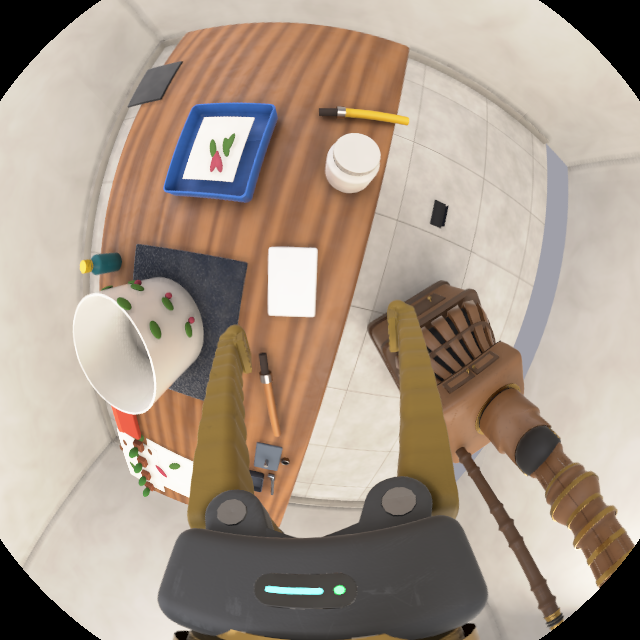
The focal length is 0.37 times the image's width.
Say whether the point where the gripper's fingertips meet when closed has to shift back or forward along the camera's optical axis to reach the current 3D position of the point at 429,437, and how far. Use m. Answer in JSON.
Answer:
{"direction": "back", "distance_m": 0.166}

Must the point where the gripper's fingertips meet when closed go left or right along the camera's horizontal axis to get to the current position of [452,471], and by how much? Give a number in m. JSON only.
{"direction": "right", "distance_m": 0.042}

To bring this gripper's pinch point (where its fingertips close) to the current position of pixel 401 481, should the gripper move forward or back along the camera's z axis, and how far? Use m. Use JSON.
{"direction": "back", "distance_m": 0.183}

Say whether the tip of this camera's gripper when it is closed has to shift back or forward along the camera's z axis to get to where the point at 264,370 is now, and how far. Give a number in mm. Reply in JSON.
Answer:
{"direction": "forward", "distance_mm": 222}

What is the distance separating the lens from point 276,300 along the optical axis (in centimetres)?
42.8

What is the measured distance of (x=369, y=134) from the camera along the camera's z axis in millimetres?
349

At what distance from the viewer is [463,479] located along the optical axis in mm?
1682

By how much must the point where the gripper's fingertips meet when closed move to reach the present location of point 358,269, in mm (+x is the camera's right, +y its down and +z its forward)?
(75, -106, 194)

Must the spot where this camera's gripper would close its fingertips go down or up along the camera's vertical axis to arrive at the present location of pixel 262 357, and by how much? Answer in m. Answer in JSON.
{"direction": "down", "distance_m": 0.063}

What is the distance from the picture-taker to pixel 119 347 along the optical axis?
0.383 metres

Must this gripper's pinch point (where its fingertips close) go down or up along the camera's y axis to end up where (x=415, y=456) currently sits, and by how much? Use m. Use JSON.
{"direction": "down", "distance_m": 0.032}

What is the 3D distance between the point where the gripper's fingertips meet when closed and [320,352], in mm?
244

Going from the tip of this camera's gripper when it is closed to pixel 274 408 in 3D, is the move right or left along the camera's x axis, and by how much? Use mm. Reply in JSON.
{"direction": "left", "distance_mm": 98}

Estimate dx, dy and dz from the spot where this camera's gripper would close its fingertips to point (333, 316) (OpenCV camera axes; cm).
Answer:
(2.9, -1.8, 21.7)

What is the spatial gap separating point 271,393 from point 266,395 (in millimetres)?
12

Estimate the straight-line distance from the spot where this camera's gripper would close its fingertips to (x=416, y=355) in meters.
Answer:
0.124

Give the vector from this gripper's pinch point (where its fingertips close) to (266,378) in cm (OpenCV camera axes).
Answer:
(-10.6, 10.7, 22.2)

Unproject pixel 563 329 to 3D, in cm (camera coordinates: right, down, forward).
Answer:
(188.2, 7.3, 109.9)

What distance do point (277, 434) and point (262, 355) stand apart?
0.699ft
